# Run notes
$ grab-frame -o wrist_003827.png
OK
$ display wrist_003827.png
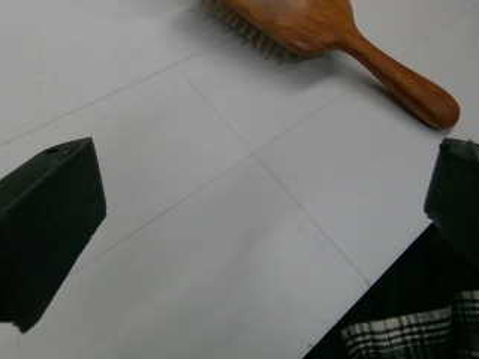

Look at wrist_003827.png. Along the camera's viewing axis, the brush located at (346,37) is 9.1 inches out.
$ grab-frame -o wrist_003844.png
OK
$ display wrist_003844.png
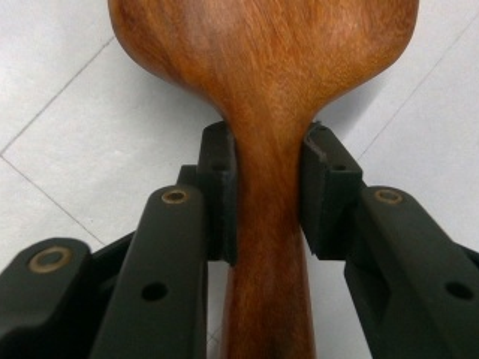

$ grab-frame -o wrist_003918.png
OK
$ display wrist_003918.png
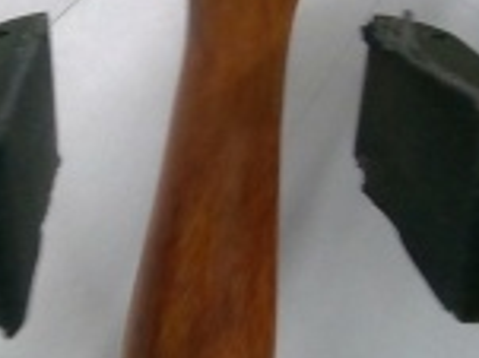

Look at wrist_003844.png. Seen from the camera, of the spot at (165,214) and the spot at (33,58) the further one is the spot at (33,58).
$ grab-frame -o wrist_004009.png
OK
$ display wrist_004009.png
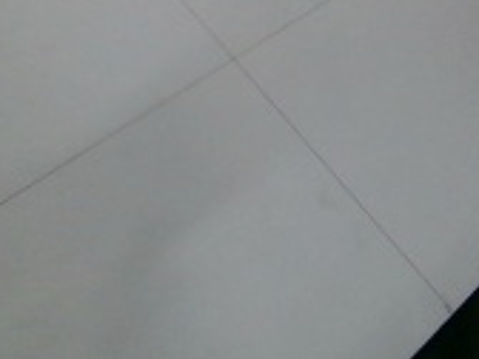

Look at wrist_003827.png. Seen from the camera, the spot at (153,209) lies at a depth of 7.4 inches.
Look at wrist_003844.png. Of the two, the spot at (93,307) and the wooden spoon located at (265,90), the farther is the wooden spoon located at (265,90).
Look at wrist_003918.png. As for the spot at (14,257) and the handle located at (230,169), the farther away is the handle located at (230,169).
